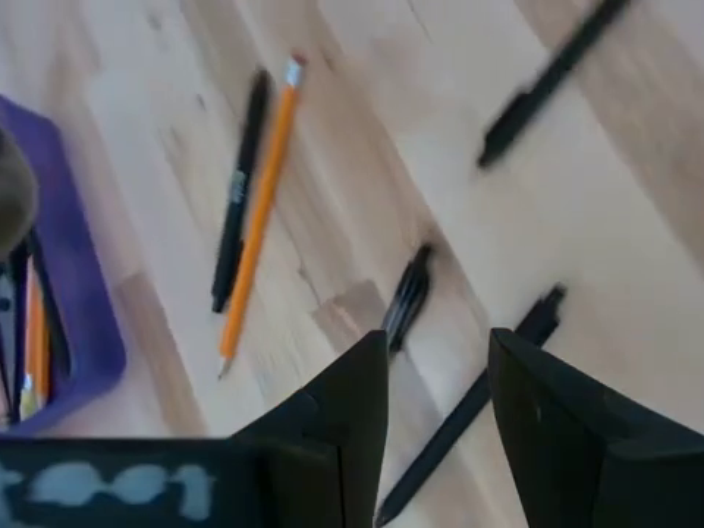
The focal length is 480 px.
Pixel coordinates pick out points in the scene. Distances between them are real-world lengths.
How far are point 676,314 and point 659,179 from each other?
58 mm

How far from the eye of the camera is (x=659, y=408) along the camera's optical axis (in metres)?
0.18

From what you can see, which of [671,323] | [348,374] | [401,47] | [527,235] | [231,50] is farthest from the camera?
[231,50]

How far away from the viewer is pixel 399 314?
9.16 inches

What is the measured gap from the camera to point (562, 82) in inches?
8.44

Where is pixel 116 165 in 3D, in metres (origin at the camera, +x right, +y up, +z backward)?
(-0.157, 0.067, -0.336)

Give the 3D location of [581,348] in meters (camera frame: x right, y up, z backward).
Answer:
(0.101, -0.037, -0.199)

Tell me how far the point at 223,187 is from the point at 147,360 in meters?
0.12

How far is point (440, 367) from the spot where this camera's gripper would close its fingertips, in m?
0.12

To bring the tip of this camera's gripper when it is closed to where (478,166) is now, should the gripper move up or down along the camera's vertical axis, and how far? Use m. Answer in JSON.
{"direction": "up", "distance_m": 0.068}

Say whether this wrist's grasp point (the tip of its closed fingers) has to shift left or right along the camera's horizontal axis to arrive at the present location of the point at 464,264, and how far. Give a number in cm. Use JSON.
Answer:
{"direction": "right", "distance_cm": 3.3}

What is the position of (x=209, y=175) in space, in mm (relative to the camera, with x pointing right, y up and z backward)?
(-86, 54, -300)

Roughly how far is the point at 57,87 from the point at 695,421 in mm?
448

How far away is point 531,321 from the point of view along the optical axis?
205 millimetres

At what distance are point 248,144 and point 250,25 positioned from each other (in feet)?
0.26

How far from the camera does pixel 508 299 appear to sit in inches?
8.48

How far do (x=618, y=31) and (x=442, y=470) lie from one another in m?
0.22

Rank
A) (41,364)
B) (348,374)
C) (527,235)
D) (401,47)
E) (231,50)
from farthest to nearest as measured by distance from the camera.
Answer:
(41,364) > (231,50) > (401,47) > (527,235) > (348,374)

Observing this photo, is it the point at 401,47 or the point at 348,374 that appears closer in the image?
the point at 348,374

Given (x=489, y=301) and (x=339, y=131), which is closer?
(x=489, y=301)

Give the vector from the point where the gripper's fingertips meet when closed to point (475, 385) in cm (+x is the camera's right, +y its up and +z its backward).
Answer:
(3.6, -3.6, -10.6)

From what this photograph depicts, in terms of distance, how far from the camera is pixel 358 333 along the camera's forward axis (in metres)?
0.25

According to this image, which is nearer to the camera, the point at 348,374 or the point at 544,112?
the point at 348,374

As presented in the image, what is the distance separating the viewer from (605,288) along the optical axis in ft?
0.65

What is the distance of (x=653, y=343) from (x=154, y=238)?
0.28 metres

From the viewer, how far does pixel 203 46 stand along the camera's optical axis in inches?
12.35

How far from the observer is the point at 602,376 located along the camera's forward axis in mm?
195
